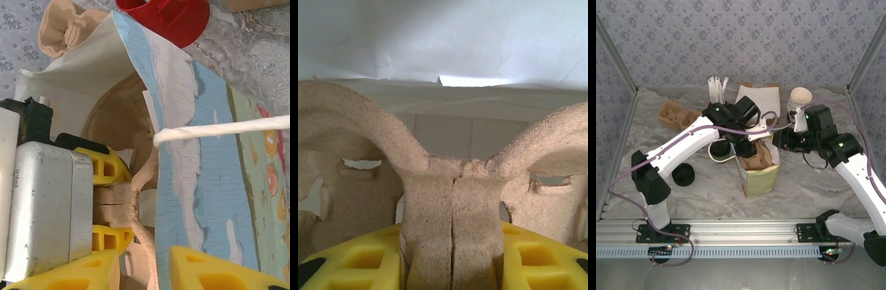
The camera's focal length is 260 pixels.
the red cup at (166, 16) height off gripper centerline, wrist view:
up by 9.9 centimeters
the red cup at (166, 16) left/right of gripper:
right
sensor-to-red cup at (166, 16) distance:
35.9 centimeters
